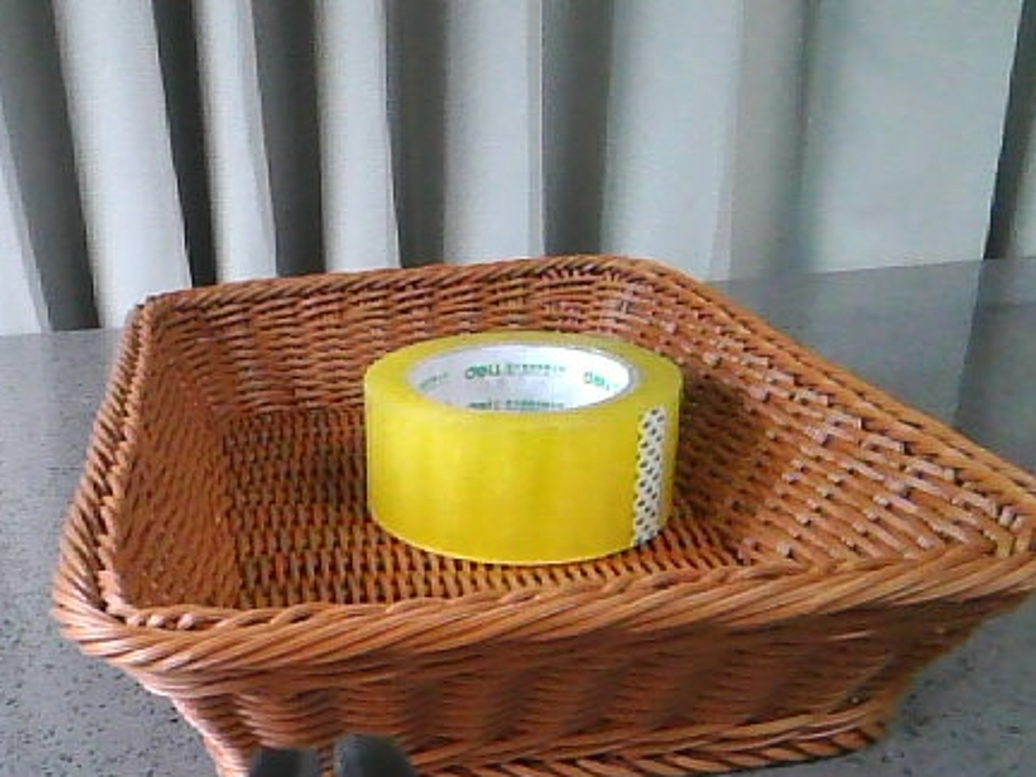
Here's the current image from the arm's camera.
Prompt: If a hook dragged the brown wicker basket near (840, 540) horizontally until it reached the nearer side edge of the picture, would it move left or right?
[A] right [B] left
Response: [A] right

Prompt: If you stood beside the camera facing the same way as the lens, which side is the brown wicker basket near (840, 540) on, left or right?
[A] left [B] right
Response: [B] right

